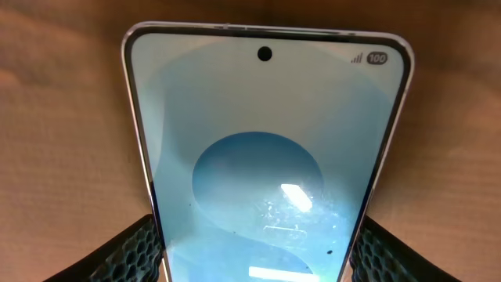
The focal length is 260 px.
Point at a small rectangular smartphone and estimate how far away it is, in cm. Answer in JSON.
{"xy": [267, 102], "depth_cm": 6.7}
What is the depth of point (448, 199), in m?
0.087
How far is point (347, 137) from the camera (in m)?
0.071
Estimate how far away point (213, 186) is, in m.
0.080
